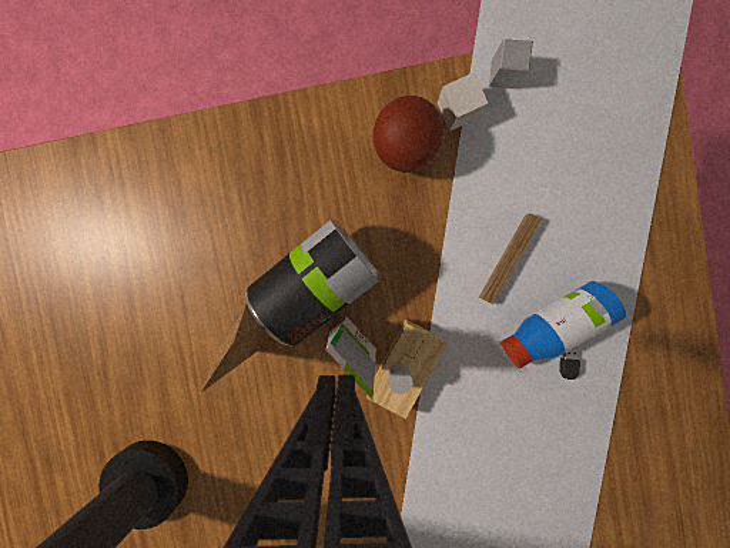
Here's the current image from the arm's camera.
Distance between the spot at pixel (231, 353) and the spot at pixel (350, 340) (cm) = 9.8
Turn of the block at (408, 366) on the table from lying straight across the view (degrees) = 63
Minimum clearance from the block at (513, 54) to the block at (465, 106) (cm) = 2.1
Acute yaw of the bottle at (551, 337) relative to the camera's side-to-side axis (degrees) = 32
